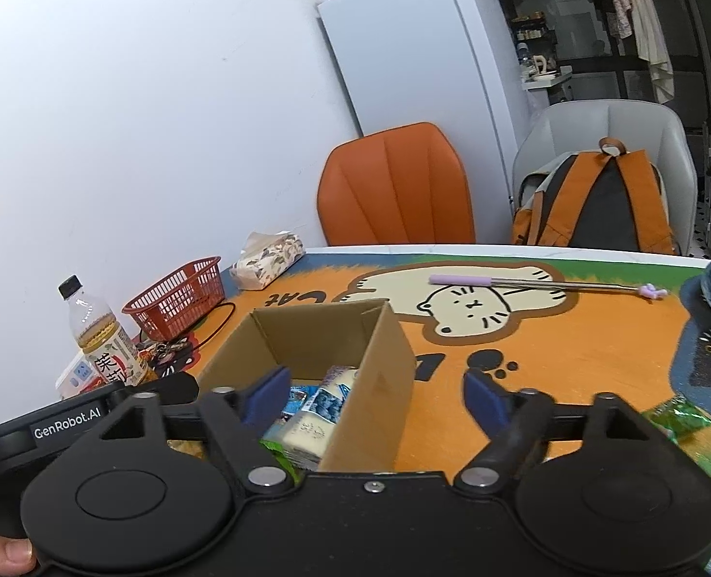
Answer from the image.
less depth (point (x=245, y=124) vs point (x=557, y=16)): Point (x=245, y=124)
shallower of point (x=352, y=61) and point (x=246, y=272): Point (x=246, y=272)
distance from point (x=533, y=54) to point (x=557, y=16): 526mm
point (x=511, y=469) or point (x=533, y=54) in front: Point (x=511, y=469)
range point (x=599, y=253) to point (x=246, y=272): 609mm
